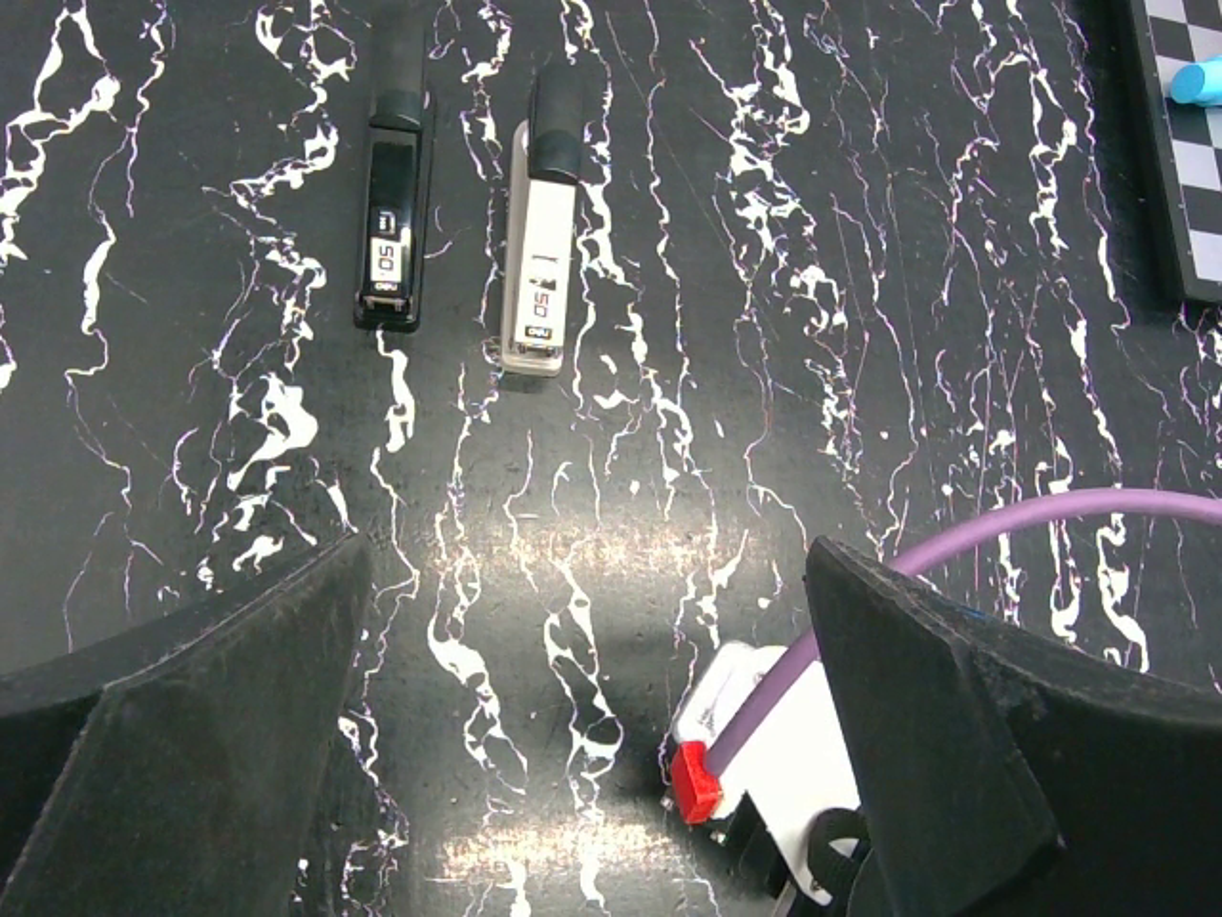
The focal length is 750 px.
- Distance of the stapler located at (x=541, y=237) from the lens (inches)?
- Somewhere near 14.3 in.
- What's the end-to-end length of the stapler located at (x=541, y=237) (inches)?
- Roughly 6.3 in.
